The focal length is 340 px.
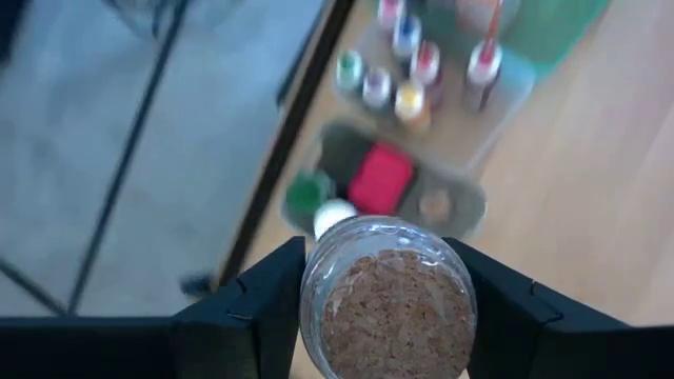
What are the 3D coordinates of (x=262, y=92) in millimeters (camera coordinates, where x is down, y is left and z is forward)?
(-441, 337, 1485)

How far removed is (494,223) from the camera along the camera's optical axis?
1.288 feet

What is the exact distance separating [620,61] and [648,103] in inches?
2.12

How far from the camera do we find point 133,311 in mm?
1594

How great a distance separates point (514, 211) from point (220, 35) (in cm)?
159.9

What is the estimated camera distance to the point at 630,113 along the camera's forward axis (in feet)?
1.187

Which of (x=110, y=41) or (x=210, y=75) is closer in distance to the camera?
(x=210, y=75)

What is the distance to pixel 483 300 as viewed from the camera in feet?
0.247

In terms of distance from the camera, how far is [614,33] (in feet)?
1.221

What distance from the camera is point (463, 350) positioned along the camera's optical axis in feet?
0.222

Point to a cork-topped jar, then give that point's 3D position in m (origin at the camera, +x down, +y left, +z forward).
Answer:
(389, 300), at (0.021, -0.010, 0.067)

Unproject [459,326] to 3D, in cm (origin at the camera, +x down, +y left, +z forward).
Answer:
(2.7, -2.4, 6.8)

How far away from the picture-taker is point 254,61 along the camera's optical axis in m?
1.511

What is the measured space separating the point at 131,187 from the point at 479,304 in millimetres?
1905

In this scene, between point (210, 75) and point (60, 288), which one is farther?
point (60, 288)

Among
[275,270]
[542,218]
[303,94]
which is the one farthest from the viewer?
[303,94]

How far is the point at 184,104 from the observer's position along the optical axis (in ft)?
5.257
